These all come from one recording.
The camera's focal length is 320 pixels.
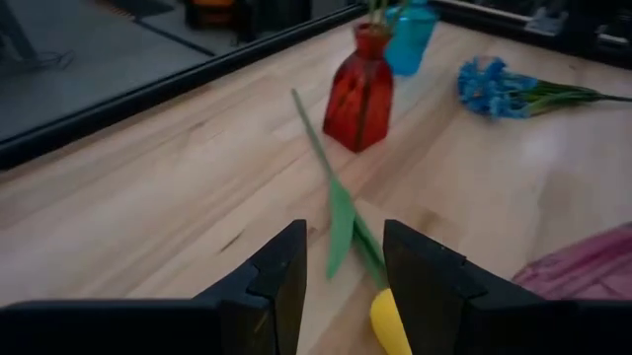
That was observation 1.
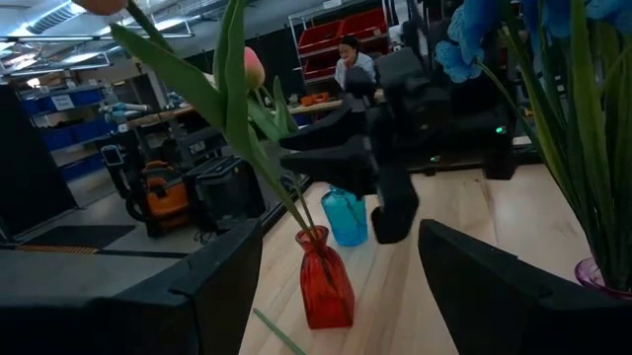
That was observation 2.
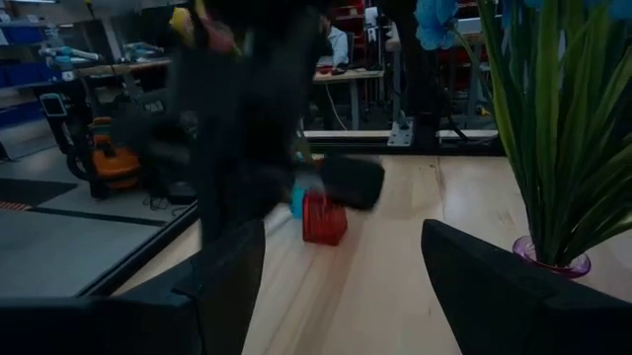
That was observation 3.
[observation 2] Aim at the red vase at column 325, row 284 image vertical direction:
Down
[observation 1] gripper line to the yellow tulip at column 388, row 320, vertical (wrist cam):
80 mm down
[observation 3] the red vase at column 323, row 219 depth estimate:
426 mm
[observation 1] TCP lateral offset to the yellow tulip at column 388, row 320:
29 mm to the right
